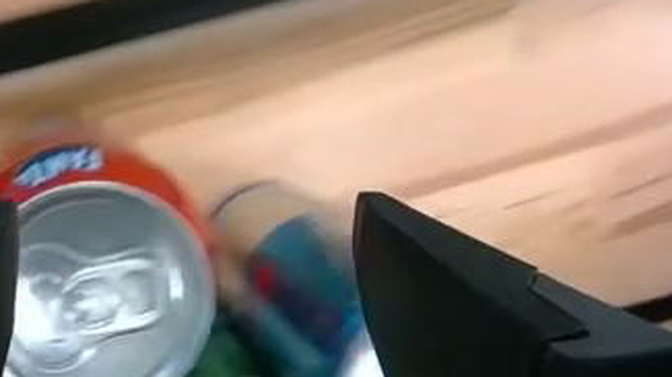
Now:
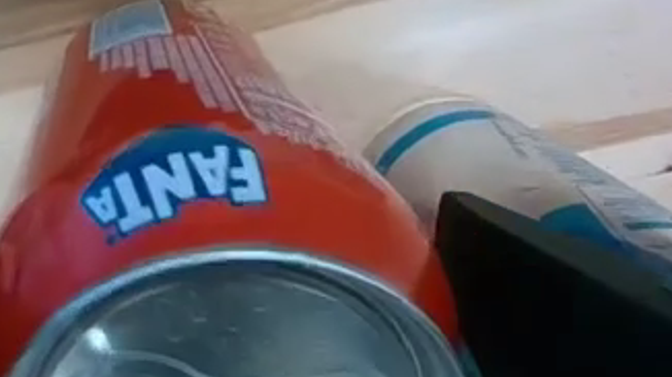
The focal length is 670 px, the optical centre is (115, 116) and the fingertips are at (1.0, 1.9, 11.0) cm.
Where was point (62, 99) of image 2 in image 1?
out of view
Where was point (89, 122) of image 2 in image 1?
[25, 159]
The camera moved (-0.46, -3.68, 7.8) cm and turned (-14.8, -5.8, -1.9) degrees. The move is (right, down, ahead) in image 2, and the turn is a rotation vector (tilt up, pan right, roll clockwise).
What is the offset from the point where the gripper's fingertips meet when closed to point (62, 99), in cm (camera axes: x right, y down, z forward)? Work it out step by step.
Match in image 1: out of view, so can't triangulate
Depth ~ 12.2 cm
Right of the camera = (x - centre x) * depth / focal length = (62 - 115) * 12.2 / 670 = -1.0 cm
Down from the camera = (y - centre y) * depth / focal length = (99 - 116) * 12.2 / 670 = -0.3 cm
From the fingertips = (right, down, depth) - fingertips = (-1.0, -0.3, 12.2) - (1.0, 1.9, 11.0) = (-2.0, -2.2, 1.2) cm
Between the fingers? no
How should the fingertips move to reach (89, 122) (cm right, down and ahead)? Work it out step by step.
Match in image 1: (25, 159)
Lens distortion: small
Corrected for the turn = (25, 159) rotated by (14.8, 5.8, 1.9) degrees = (94, -17)
Parallax in y = -17 - 122 = -139 px
Pixels from centre = -17 - 116 = -133 px
Depth = (focal length * move down - pixels from centre * move ahead) / parallax = (670 * (-3.68) - (-133) * 7.8) / (-139) = (-2465.6 - (-1037.4)) / (-139) = -1428.2 / (-139) = 10.3 cm
Right of the camera = (x - centre x) * depth / focal length = (89 - 115) * 10.3 / 670 = -0.4 cm
Down from the camera = (y - centre y) * depth / focal length = (122 - 116) * 10.3 / 670 = 0.1 cm
From the fingertips = (right, down, depth) - fingertips = (-0.4, 0.1, 10.3) - (1.0, 1.9, 11.0) = (-1.4, -1.8, -0.7) cm
Between the fingers? no
